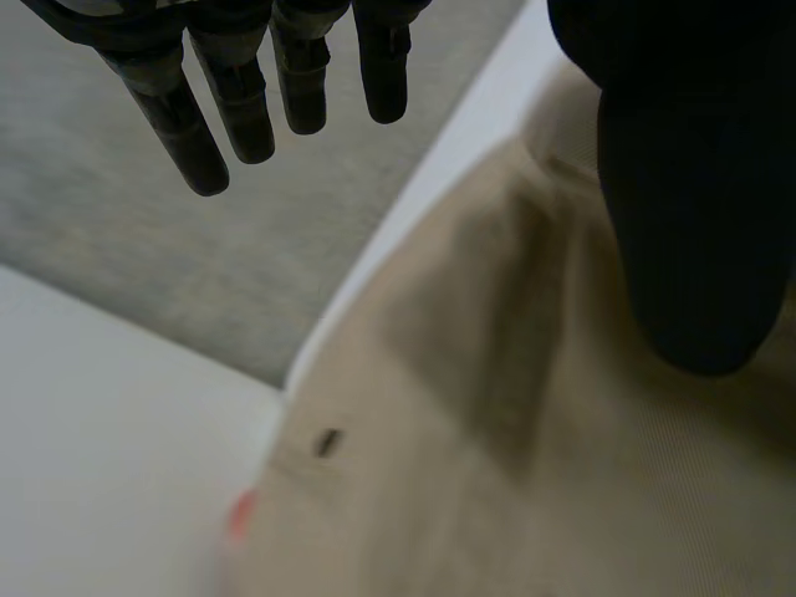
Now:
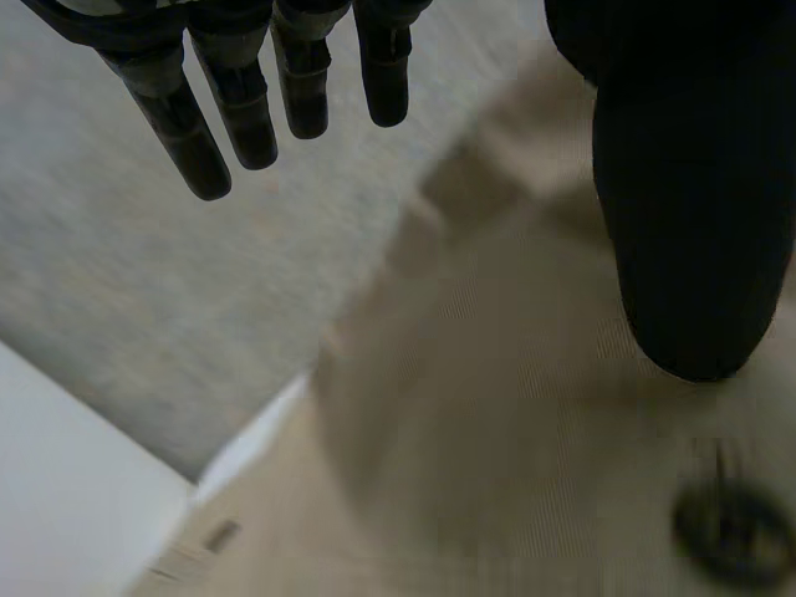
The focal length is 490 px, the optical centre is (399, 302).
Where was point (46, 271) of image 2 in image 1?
[91, 224]
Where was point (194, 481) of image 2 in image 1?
[281, 387]
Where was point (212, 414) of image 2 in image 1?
[279, 325]
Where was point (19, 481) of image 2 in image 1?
[141, 407]
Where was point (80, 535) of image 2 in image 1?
[206, 441]
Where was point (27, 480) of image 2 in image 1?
[147, 406]
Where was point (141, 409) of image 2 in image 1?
[215, 334]
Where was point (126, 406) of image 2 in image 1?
[200, 334]
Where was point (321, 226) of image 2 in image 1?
[337, 119]
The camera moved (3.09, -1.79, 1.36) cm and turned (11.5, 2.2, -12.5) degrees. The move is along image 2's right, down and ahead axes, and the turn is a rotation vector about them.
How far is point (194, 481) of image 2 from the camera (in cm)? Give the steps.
Same point in image 1: (281, 387)
Lens distortion: small
With the camera's turn undone = (281, 387) rotated by (-11.5, -2.2, 12.5) degrees = (226, 462)
Disparity in x = 226 - 194 = 32 px
Pixels from centre = 226 - 399 = -173 px
Depth = (focal length * move right - pixels from centre * move ahead) / disparity = (490 * 3.09 - (-173) * 1.36) / 32 = (1514.1 - (-235.28)) / 32 = 1749.38 / 32 = 54.7 cm
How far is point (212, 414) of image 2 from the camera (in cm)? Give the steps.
Same point in image 1: (279, 325)
Lens distortion: small
With the camera's turn undone = (279, 325) rotated by (-11.5, -2.2, 12.5) degrees = (243, 396)
Disparity in x = 243 - 212 = 31 px
Pixels from centre = 243 - 399 = -156 px
Depth = (focal length * move right - pixels from centre * move ahead) / disparity = (490 * 3.09 - (-156) * 1.36) / 31 = (1514.1 - (-212.16)) / 31 = 1726.26 / 31 = 55.7 cm
